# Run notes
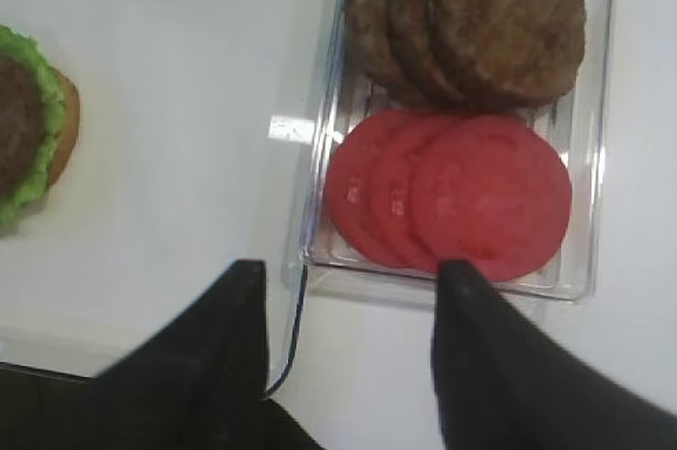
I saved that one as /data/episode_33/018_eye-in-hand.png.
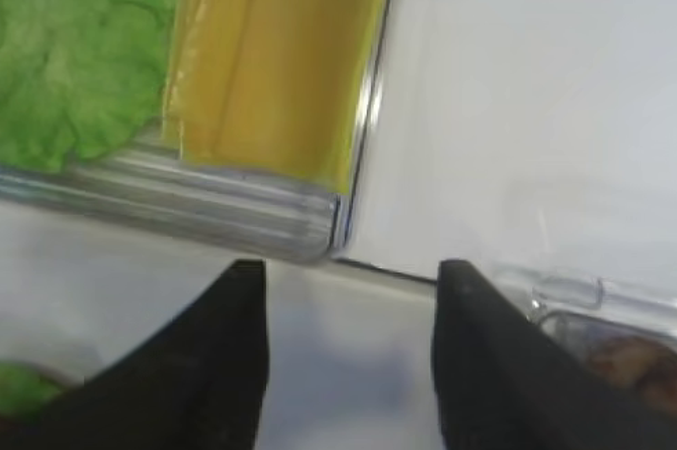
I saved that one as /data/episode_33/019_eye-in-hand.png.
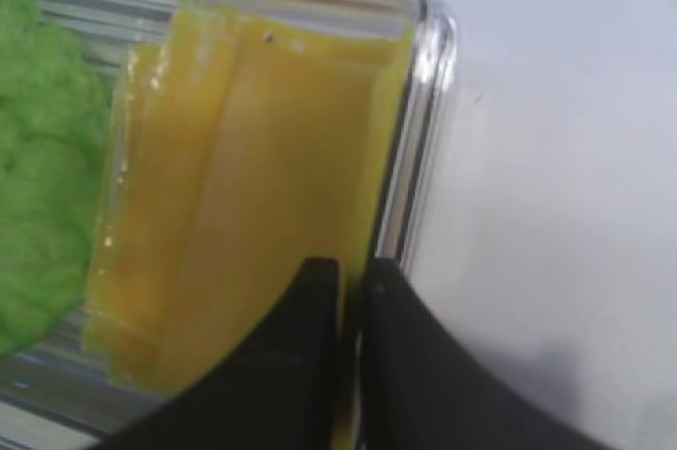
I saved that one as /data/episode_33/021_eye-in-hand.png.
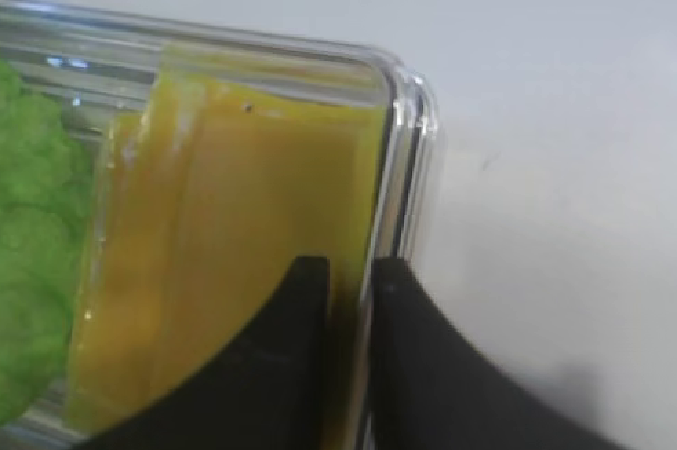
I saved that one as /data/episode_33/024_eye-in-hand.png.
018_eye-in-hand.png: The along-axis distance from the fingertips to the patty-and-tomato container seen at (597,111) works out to 23.8 centimeters.
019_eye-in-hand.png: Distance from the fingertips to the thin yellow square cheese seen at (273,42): 16.3 centimeters.
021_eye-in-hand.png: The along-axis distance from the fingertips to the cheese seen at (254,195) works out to 4.9 centimeters.
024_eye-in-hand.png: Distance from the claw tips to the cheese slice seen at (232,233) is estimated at 5.2 centimeters.
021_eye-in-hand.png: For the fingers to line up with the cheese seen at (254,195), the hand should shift 2.3 centimeters left.
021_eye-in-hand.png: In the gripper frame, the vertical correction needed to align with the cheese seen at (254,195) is 1.0 centimeters up.
